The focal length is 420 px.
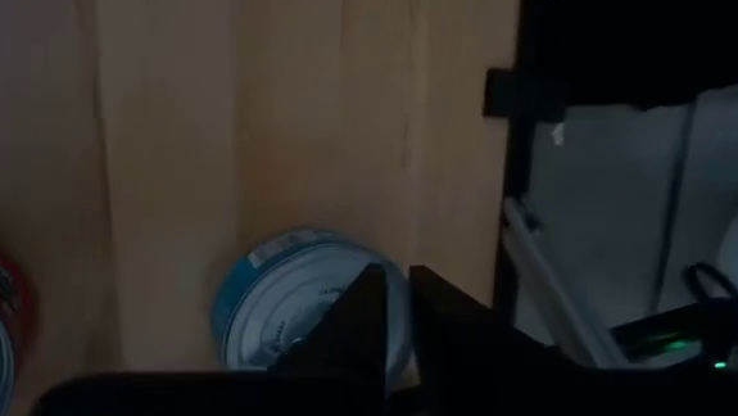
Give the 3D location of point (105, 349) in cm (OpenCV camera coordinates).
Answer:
(-10.4, 5.6, 16.1)

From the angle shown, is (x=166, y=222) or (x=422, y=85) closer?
(x=166, y=222)

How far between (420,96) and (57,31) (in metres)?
0.14

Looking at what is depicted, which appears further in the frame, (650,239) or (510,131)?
(650,239)

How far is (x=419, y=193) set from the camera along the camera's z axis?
0.21 metres

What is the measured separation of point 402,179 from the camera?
0.20m

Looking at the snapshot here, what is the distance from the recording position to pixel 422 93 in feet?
0.66

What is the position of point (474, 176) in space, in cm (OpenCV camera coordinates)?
(5.7, -1.7, 22.5)

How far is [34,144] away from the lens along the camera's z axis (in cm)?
13.8

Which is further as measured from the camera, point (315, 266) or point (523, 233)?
point (523, 233)

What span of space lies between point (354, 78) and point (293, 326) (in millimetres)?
109

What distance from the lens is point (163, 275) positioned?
165 mm

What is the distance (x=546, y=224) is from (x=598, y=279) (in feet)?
0.26

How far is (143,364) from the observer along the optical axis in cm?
16.9

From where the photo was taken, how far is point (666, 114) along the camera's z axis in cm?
29.0

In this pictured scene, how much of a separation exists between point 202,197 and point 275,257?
38 mm

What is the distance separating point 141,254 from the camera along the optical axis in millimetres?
160

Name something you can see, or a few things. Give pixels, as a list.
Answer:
- teal can (293, 295)
